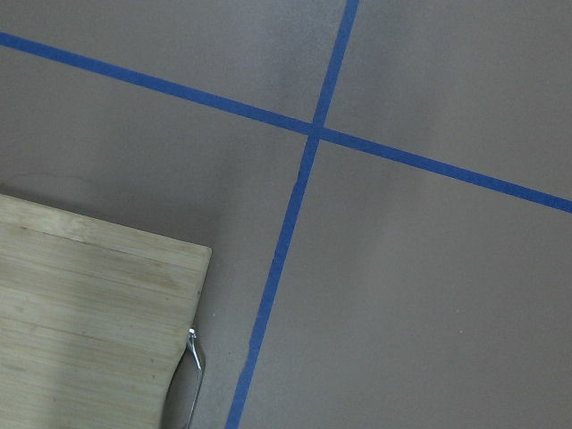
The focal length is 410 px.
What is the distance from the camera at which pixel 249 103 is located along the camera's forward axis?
346 mm

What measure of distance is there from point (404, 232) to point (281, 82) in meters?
0.165

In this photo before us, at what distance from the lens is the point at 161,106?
339 millimetres

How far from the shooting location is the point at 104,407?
310 millimetres

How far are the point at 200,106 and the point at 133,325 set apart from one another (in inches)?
7.16

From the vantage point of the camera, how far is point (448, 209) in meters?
0.357

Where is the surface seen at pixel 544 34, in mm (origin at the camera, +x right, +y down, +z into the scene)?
(232, -161, 370)

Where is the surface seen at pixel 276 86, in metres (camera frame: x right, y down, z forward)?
(-0.009, -0.107, 0.348)

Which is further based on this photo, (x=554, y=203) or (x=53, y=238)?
(x=554, y=203)

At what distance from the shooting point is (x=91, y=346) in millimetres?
311

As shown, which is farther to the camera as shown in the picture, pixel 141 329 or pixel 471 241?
pixel 471 241

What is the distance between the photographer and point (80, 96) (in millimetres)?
334

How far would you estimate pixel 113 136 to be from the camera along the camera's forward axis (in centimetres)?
33.5

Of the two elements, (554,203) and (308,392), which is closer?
(308,392)

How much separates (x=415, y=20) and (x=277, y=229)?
218 millimetres

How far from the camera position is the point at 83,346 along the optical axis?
0.311 meters

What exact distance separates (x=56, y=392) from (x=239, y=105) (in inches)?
10.36

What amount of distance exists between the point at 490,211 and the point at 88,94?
352 millimetres

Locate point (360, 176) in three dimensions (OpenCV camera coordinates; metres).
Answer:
(0.063, -0.031, 0.352)

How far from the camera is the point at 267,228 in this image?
13.52 inches

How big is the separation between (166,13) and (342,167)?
0.194 metres
